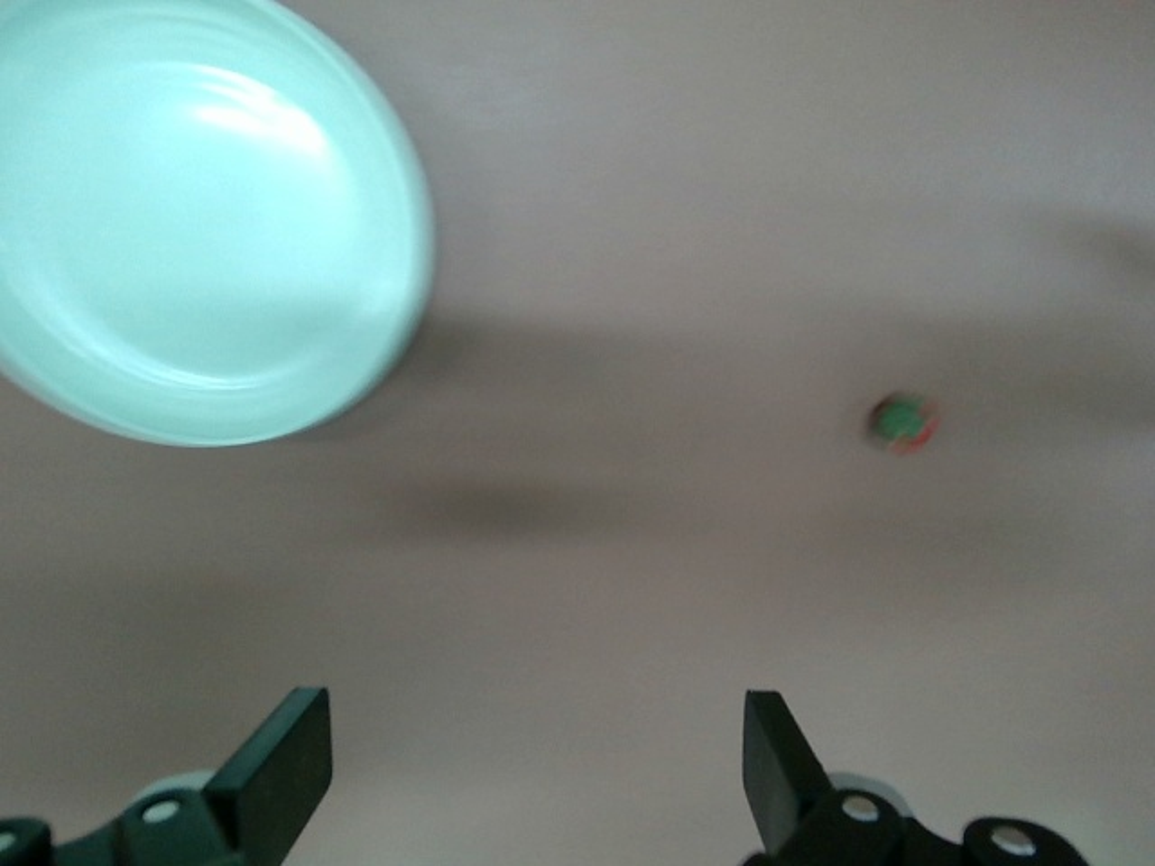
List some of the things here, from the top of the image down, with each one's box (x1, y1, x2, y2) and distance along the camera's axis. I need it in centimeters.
- light turquoise plate: [0, 0, 433, 446]; 31.9 cm
- small green red object: [868, 392, 940, 455]; 41.8 cm

